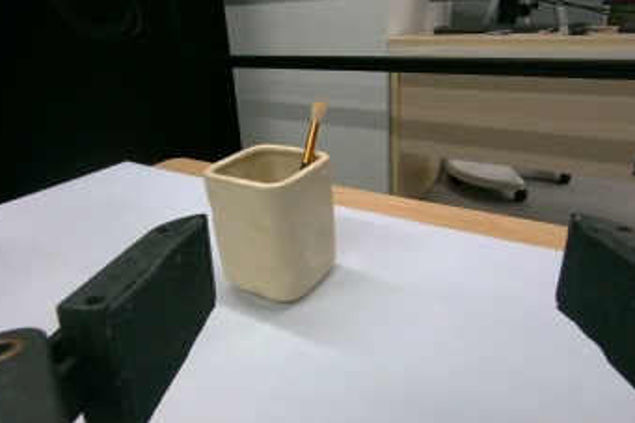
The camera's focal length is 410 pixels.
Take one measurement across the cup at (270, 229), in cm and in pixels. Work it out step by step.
Actual size ~ 13.4 cm
Edges: (265, 145), (276, 301)
Size in the image = sqrt((276 - 265)**2 + (301 - 145)**2) = 156 px
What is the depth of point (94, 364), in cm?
6.1
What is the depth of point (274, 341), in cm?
29.3
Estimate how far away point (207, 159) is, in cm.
168.7
